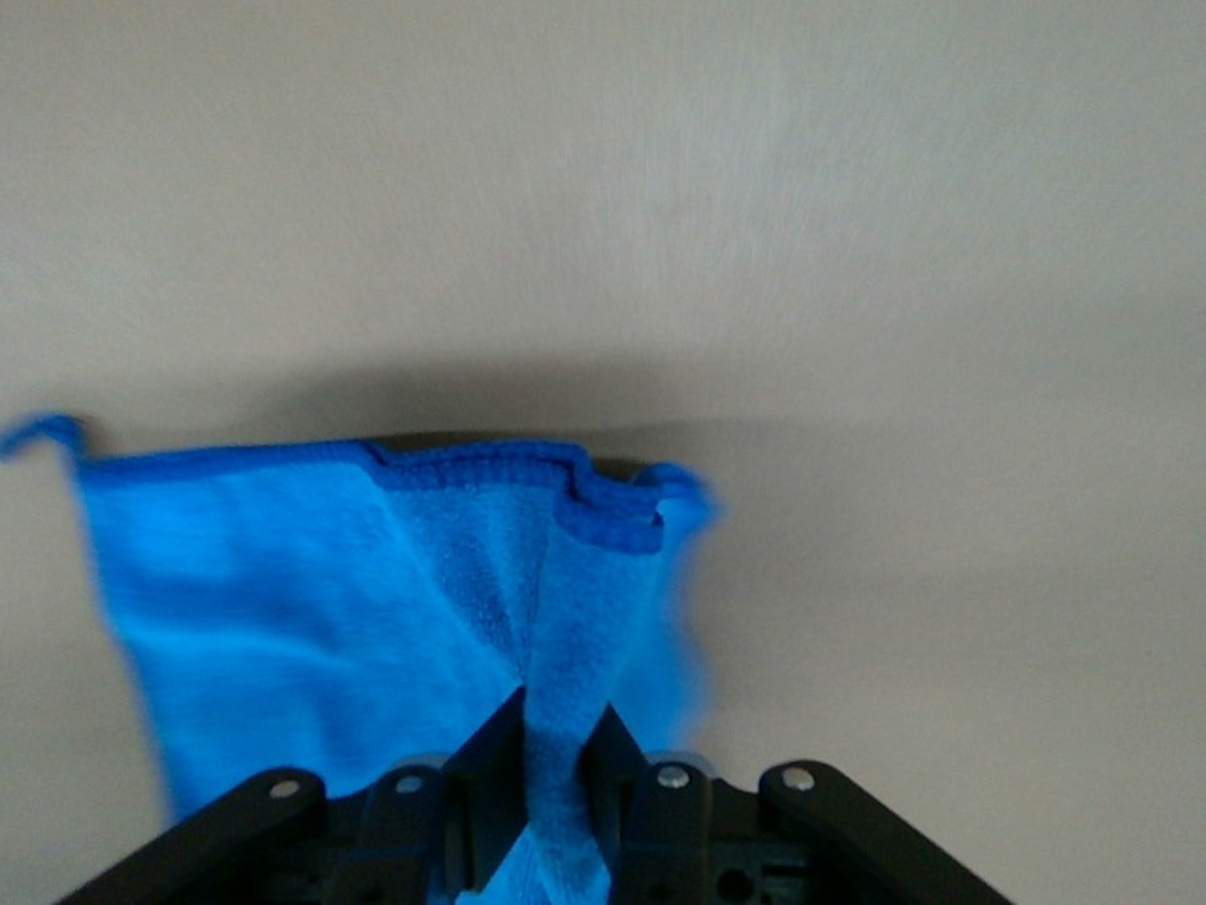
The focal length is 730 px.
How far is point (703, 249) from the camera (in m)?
0.184
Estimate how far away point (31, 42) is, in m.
0.171
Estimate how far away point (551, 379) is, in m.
0.192
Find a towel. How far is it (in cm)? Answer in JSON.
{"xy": [325, 608], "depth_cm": 19.2}
